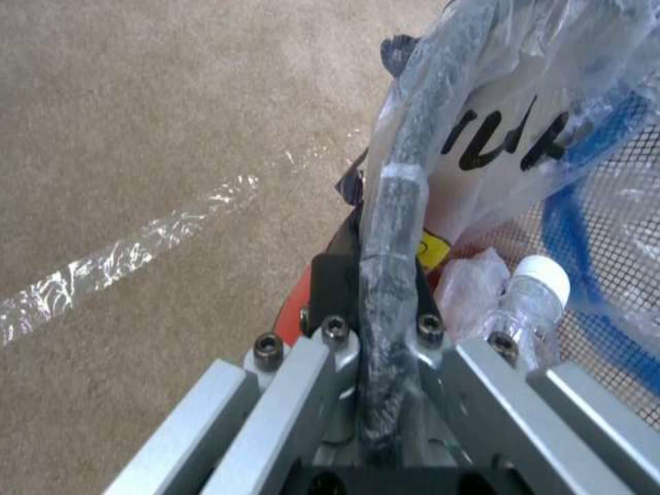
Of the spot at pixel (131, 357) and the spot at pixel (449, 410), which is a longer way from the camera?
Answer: spot at pixel (131, 357)
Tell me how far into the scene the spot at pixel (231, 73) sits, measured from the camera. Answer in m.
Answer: 0.708
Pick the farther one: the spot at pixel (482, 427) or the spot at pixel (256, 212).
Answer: spot at pixel (256, 212)
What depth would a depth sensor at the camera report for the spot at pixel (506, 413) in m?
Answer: 0.073
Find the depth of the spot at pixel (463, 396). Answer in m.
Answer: 0.087
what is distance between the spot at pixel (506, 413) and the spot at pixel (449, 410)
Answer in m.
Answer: 0.020
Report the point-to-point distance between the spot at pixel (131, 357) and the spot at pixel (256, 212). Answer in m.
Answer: 0.254
